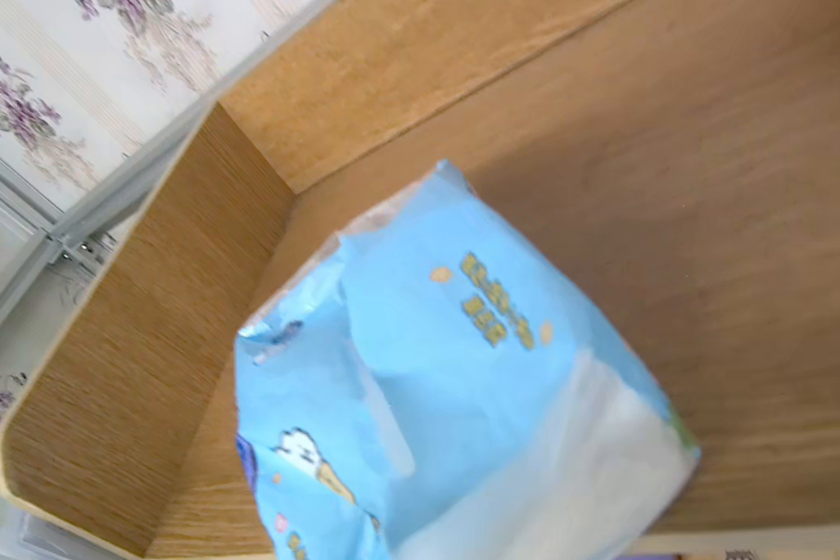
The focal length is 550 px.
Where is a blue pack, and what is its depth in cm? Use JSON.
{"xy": [464, 442], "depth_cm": 11.9}
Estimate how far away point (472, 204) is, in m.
0.139
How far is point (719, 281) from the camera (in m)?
0.151
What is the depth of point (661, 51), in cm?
22.5
